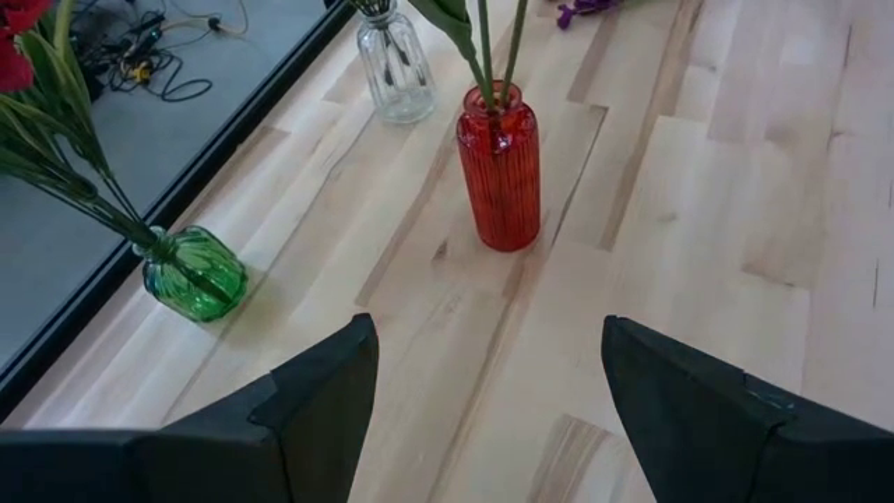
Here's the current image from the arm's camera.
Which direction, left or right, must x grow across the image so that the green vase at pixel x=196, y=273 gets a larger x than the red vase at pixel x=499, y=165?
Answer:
left
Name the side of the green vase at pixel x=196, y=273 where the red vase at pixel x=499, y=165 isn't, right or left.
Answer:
left
